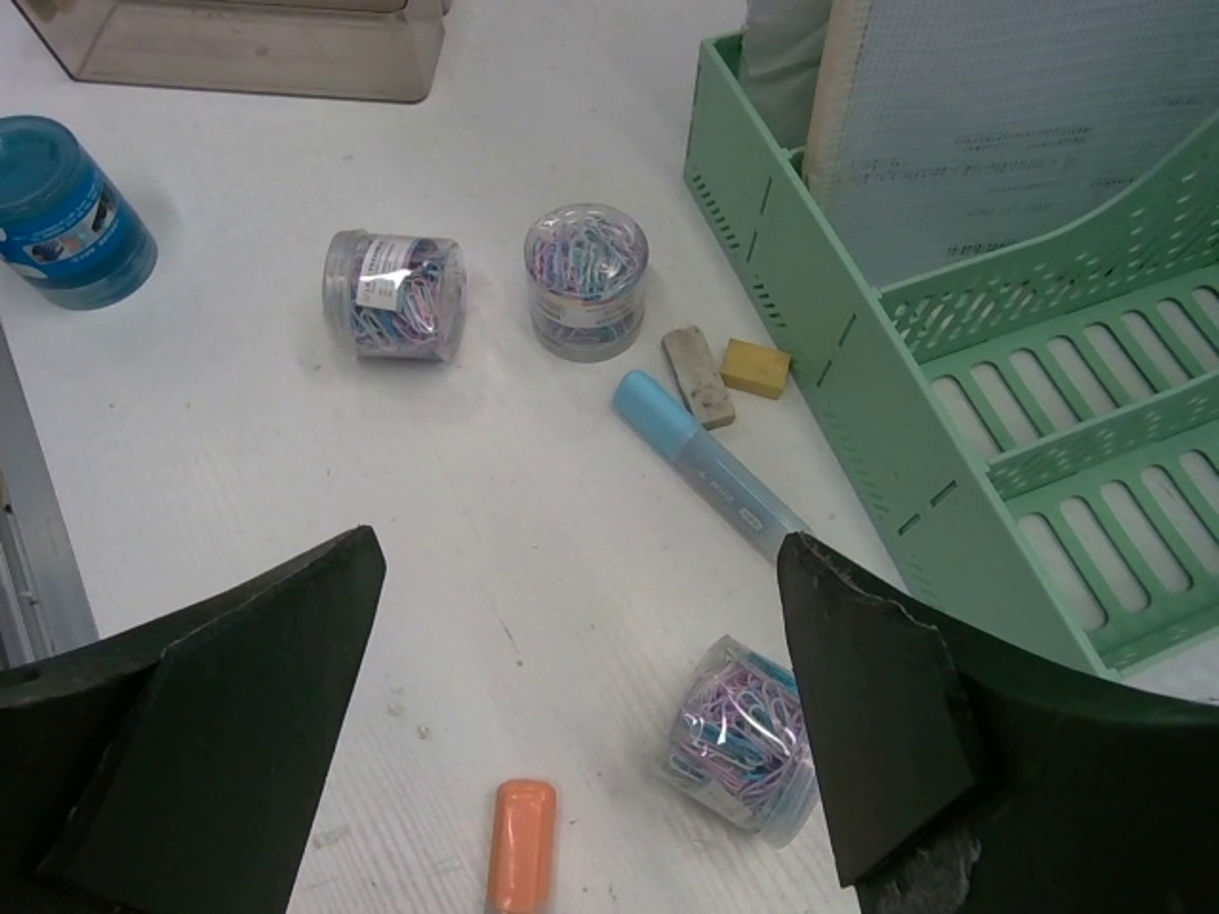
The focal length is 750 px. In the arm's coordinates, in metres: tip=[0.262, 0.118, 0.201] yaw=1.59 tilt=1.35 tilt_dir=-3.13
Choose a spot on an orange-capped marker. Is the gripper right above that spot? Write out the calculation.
Orange-capped marker: pixel (526, 804)
Spot straight below the gripper: (578, 701)
Gap right in the image ~ -0.019 m
Gap up in the image ~ -0.041 m
Image right, in the arm's axes = (cos(yaw), sin(yaw)) = (cos(1.59), sin(1.59)) = (-0.019, 1.000)
Image up, in the arm's axes = (-sin(yaw), cos(yaw)) = (-1.000, -0.019)
Move = gap right * image right + gap up * image up = -0.019 * (-0.019, 1.000) + (-0.041) * (-1.000, -0.019) = (0.041, -0.018) m
Goal = tip + move = (0.262, 0.118) + (0.041, -0.018) = (0.303, 0.100) m
Distance to move = sqrt(0.041**2 + (-0.018)**2) = 0.045 m
Lined up (within 0.02 m)? 0.045 >= 0.02, so no
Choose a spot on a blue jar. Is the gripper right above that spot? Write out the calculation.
Blue jar: pixel (73, 238)
Spot straight below the gripper: (578, 701)
Gap right in the image ~ -0.248 m
Gap up in the image ~ 0.205 m
Image right, in the arm's axes = (cos(yaw), sin(yaw)) = (cos(1.59), sin(1.59)) = (-0.019, 1.000)
Image up, in the arm's axes = (-sin(yaw), cos(yaw)) = (-1.000, -0.019)
Move = gap right * image right + gap up * image up = -0.248 * (-0.019, 1.000) + 0.205 * (-1.000, -0.019) = (-0.200, -0.252) m
Goal = tip + move = (0.262, 0.118) + (-0.200, -0.252) = (0.062, -0.134) m
Distance to move = sqrt((-0.200)**2 + (-0.252)**2) = 0.322 m
Lined up (within 0.02 m)? 0.322 >= 0.02, so no
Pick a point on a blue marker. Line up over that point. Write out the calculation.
Blue marker: pixel (644, 404)
Spot straight below the gripper: (578, 701)
Gap right in the image ~ 0.029 m
Gap up in the image ~ 0.132 m
Image right, in the arm's axes = (cos(yaw), sin(yaw)) = (cos(1.59), sin(1.59)) = (-0.019, 1.000)
Image up, in the arm's axes = (-sin(yaw), cos(yaw)) = (-1.000, -0.019)
Move = gap right * image right + gap up * image up = 0.029 * (-0.019, 1.000) + 0.132 * (-1.000, -0.019) = (-0.133, 0.026) m
Goal = tip + move = (0.262, 0.118) + (-0.133, 0.026) = (0.129, 0.144) m
Distance to move = sqrt((-0.133)**2 + 0.026**2) = 0.136 m
Lined up before the move (within 0.02 m)? 0.136 >= 0.02, so no
